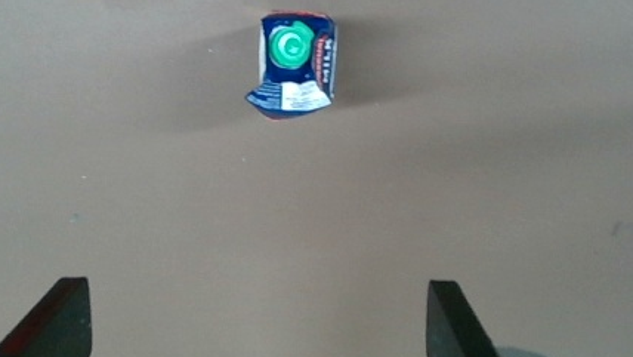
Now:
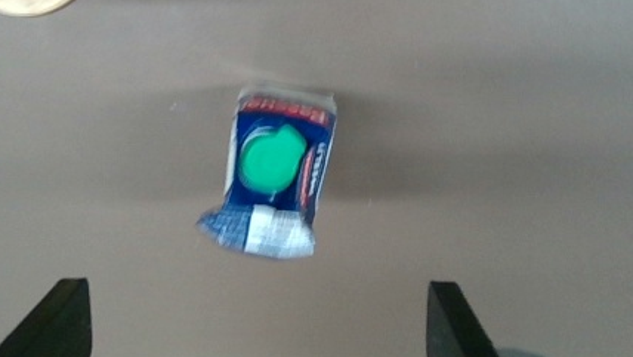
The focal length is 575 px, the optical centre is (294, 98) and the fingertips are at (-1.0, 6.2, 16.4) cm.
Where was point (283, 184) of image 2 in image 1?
[302, 60]
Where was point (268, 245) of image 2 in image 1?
[297, 103]
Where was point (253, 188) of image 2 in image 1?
[281, 66]
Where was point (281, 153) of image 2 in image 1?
[297, 38]
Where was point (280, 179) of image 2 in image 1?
[299, 57]
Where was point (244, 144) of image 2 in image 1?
[270, 36]
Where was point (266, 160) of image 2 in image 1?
[288, 45]
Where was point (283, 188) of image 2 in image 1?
[302, 63]
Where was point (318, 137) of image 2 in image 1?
[322, 27]
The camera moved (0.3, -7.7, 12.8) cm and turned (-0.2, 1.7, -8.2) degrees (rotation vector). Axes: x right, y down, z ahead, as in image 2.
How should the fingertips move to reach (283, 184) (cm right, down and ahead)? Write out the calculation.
Match in image 1: (302, 60)
Lens distortion: small
Without the rotation = (302, 60) rotated by (0.2, -1.7, 8.2) degrees = (290, 58)
Parallax in y = 58 − 184 = -126 px
Pixels from centre = 58 − 98 = -40 px
Depth = (focal length × move down − pixels from centre × move ahead) ÷ parallax = (575 × (-7.7) − (-40) × 12.8) ÷ (-126) = (-4427.5 − (-512)) ÷ (-126) = -3915.5 ÷ (-126) = 31.1 cm
Right of the camera = (x − centre x) × depth ÷ focal length = (283 − 294) × 31.1 ÷ 575 = -0.6 cm
Down from the camera = (y − centre y) × depth ÷ focal length = (184 − 98) × 31.1 ÷ 575 = 4.7 cm
From the fingertips = (right, down, depth) − fingertips = (-0.6, 4.7, 31.1) − (-1.0, 6.2, 16.4) = (0.4, -1.5, 14.7) cm
Between the fingers? no
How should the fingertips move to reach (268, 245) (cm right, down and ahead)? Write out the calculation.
Match in image 1: (297, 103)
Lens distortion: small
Without the rotation = (297, 103) rotated by (0.2, -1.7, 8.2) degrees = (279, 100)
Parallax in y = 100 − 245 = -145 px
Pixels from centre = 100 − 98 = 2 px
Depth = (focal length × move down − pixels from centre × move ahead) ÷ parallax = (575 × (-7.7) − 2 × 12.8) ÷ (-145) = (-4427.5 − 25.6) ÷ (-145) = -4453.1 ÷ (-145) = 30.7 cm
Right of the camera = (x − centre x) × depth ÷ focal length = (268 − 294) × 30.7 ÷ 575 = -1.4 cm
Down from the camera = (y − centre y) × depth ÷ focal length = (245 − 98) × 30.7 ÷ 575 = 7.8 cm
From the fingertips = (right, down, depth) − fingertips = (-1.4, 7.8, 30.7) − (-1.0, 6.2, 16.4) = (-0.4, 1.6, 14.3) cm
Between the fingers? no
